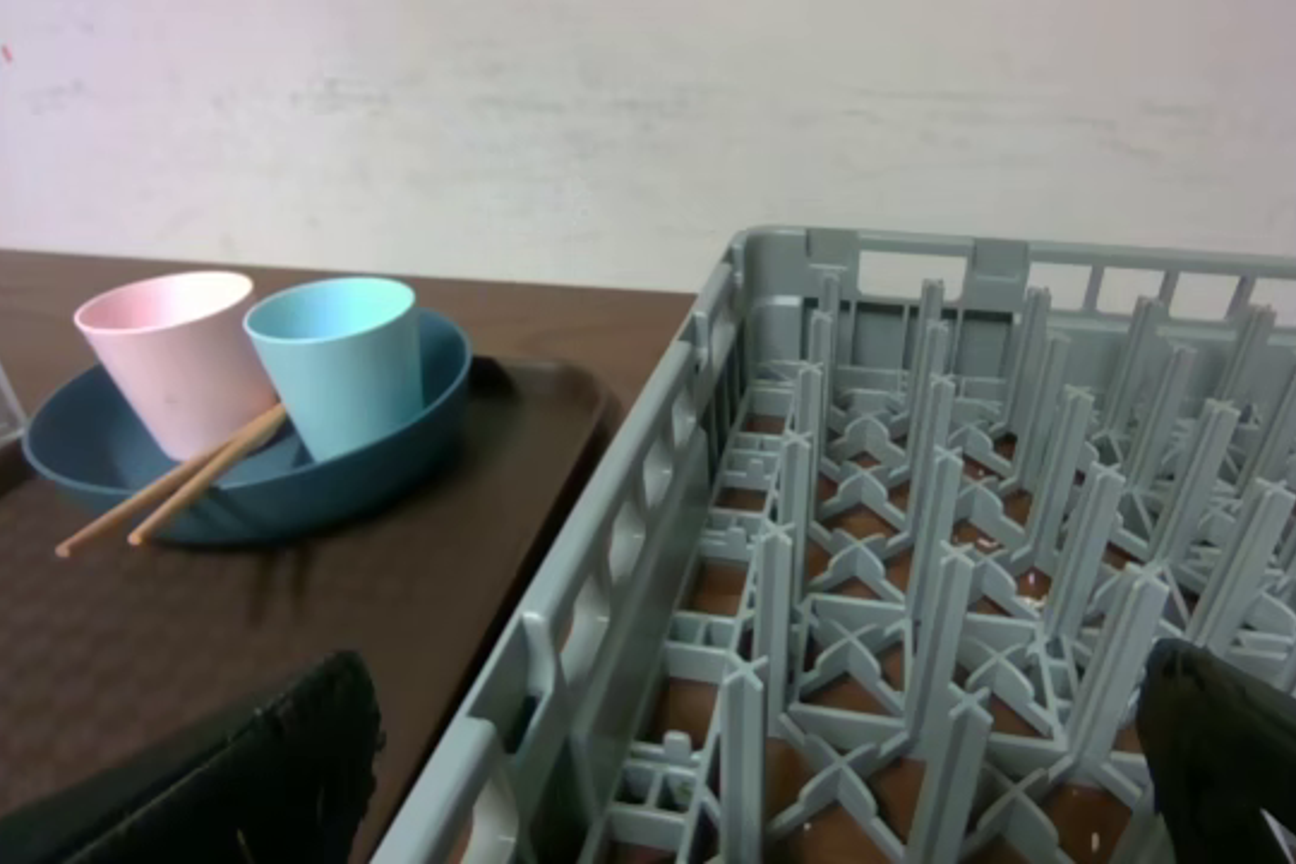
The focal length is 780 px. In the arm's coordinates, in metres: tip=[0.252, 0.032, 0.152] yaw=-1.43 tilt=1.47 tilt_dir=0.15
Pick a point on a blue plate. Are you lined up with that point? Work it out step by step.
Blue plate: pixel (284, 493)
Going straight down, the gripper lands: below the image
Offset right in the image ≈ -0.200 m
Offset up in the image ≈ 0.207 m
Image right, in the arm's axes = (cos(yaw), sin(yaw)) = (cos(-1.43), sin(-1.43)) = (0.140, -0.990)
Image up, in the arm's axes = (-sin(yaw), cos(yaw)) = (0.990, 0.140)
Move = offset right × image right + offset up × image up = -0.200 × (0.140, -0.990) + 0.207 × (0.990, 0.140) = (0.177, 0.227) m
New position = tip + move = (0.252, 0.032) + (0.177, 0.227) = (0.429, 0.259) m
Distance to move = √(0.177² + 0.227²) = 0.288 m
Lined up (within 0.02 m)? 0.288 ≥ 0.02, so no
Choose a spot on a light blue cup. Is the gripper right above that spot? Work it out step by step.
Light blue cup: pixel (354, 373)
Going straight down, the gripper lands: below the image
Offset right in the image ≈ -0.183 m
Offset up in the image ≈ 0.259 m
Image right, in the arm's axes = (cos(yaw), sin(yaw)) = (cos(-1.43), sin(-1.43)) = (0.140, -0.990)
Image up, in the arm's axes = (-sin(yaw), cos(yaw)) = (0.990, 0.140)
Move = offset right × image right + offset up × image up = -0.183 × (0.140, -0.990) + 0.259 × (0.990, 0.140) = (0.231, 0.217) m
New position = tip + move = (0.252, 0.032) + (0.231, 0.217) = (0.483, 0.249) m
Distance to move = √(0.231² + 0.217²) = 0.317 m
Lined up (within 0.02 m)? 0.317 ≥ 0.02, so no
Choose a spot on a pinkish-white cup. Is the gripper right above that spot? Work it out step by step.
Pinkish-white cup: pixel (162, 327)
Going straight down, the gripper lands: below the image
Offset right in the image ≈ -0.270 m
Offset up in the image ≈ 0.263 m
Image right, in the arm's axes = (cos(yaw), sin(yaw)) = (cos(-1.43), sin(-1.43)) = (0.140, -0.990)
Image up, in the arm's axes = (-sin(yaw), cos(yaw)) = (0.990, 0.140)
Move = offset right × image right + offset up × image up = -0.270 × (0.140, -0.990) + 0.263 × (0.990, 0.140) = (0.223, 0.304) m
New position = tip + move = (0.252, 0.032) + (0.223, 0.304) = (0.475, 0.336) m
Distance to move = √(0.223² + 0.304²) = 0.377 m
Lined up (within 0.02 m)? 0.377 ≥ 0.02, so no
